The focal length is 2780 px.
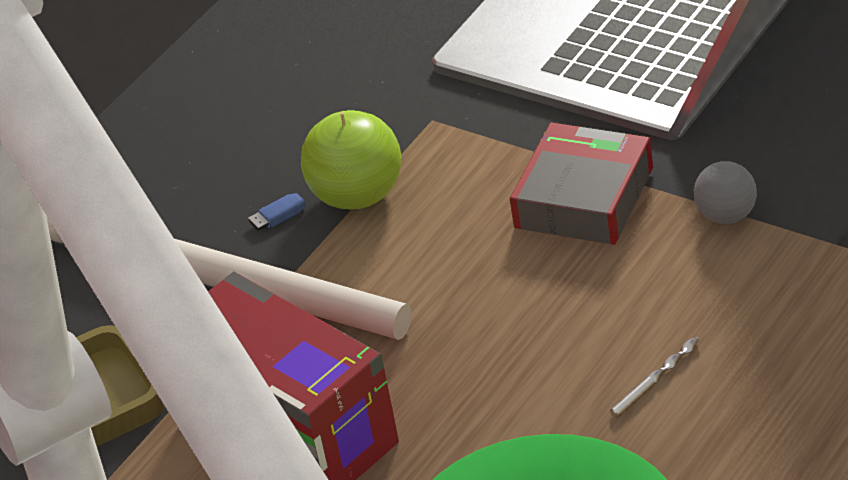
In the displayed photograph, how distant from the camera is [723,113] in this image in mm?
2001

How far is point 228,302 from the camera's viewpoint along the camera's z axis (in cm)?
179.7

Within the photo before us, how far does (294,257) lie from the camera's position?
1949 mm

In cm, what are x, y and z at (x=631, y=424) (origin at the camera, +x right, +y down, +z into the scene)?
(13.3, 11.8, 178.1)

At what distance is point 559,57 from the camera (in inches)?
80.92

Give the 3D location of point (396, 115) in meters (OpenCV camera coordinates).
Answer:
(-0.020, -0.092, 2.050)

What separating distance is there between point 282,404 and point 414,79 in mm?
423

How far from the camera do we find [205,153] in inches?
80.59

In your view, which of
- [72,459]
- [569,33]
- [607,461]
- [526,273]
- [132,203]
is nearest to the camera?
[132,203]

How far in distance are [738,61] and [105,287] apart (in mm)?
902

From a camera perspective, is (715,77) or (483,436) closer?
(483,436)

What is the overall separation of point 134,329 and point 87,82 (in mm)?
2427

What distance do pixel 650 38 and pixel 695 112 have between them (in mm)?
98

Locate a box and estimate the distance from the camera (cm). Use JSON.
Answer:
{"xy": [582, 183], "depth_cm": 191.6}

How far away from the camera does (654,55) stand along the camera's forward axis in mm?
2040

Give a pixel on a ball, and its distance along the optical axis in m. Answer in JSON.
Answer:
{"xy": [725, 192], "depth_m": 1.880}

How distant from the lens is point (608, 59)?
204.4cm

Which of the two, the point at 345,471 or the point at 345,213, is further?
the point at 345,213

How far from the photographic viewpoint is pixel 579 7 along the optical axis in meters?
2.097
